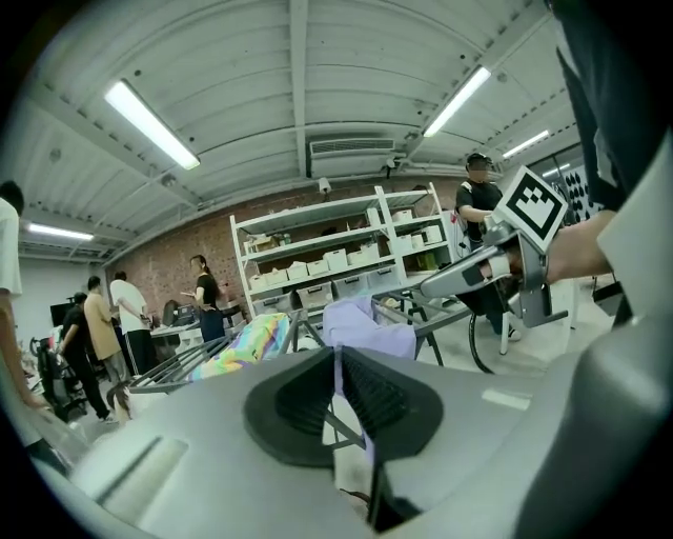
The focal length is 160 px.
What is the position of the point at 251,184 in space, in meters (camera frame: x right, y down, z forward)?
(-1.480, -1.517, 2.450)

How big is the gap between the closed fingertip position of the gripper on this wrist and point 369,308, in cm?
59.7

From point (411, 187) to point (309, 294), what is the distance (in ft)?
9.31

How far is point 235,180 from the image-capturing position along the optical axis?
2.19 m

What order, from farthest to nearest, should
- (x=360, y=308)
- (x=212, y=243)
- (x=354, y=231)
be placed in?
1. (x=212, y=243)
2. (x=354, y=231)
3. (x=360, y=308)

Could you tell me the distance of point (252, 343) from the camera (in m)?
0.45

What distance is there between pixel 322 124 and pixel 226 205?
6.429ft

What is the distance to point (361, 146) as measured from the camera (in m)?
1.91

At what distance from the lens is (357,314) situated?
544 millimetres

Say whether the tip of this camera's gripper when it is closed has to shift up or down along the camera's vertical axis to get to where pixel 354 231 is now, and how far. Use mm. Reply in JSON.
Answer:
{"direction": "up", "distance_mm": 535}

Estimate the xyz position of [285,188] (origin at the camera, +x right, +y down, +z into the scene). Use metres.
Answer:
(-0.827, -1.356, 2.436)

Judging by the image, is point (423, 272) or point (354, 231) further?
point (423, 272)

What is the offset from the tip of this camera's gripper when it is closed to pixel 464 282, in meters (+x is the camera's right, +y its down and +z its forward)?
(0.137, -0.039, 0.038)

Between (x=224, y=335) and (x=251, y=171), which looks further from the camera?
(x=251, y=171)

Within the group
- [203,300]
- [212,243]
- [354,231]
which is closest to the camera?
[203,300]

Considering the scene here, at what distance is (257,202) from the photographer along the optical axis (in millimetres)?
2400

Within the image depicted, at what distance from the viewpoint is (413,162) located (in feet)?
8.01

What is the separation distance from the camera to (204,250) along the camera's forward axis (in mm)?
2248

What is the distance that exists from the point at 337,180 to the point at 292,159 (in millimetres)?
805

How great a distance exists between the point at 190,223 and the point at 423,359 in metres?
3.93

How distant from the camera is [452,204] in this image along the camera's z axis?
2.93 metres

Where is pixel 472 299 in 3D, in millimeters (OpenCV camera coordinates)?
(181, 39, 168)

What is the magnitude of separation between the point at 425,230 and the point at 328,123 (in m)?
1.99

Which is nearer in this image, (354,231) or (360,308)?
(360,308)

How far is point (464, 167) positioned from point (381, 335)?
14.088 ft

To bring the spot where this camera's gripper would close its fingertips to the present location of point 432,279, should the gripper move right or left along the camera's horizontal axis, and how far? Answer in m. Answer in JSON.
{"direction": "right", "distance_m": 0.112}

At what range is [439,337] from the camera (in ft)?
5.06
